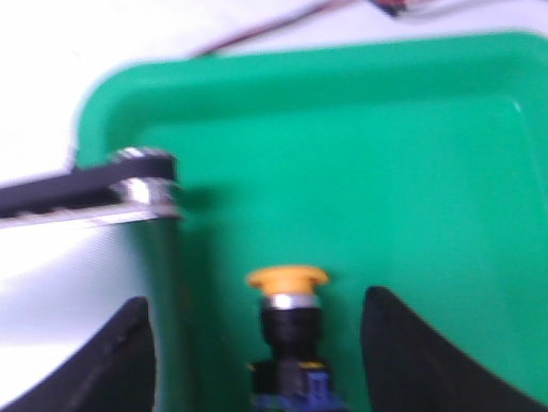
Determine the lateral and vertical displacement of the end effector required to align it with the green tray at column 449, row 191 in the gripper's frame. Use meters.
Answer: The gripper should go 0.104 m right and 0.032 m down.
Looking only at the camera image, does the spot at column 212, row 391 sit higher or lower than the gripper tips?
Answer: The spot at column 212, row 391 is lower in the camera image.
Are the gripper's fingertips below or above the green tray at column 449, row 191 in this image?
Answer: In the image, the gripper's fingertips are below the green tray at column 449, row 191.
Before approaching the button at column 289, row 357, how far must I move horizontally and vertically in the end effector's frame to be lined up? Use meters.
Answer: In the end effector's frame, pointing the fingers straight at the button at column 289, row 357 calls for a shift of 0.013 m right and 0.079 m down.
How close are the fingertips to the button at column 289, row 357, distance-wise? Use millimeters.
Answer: Close to 123 mm.
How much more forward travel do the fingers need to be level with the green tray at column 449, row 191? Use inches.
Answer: Around 6.8 in forward.
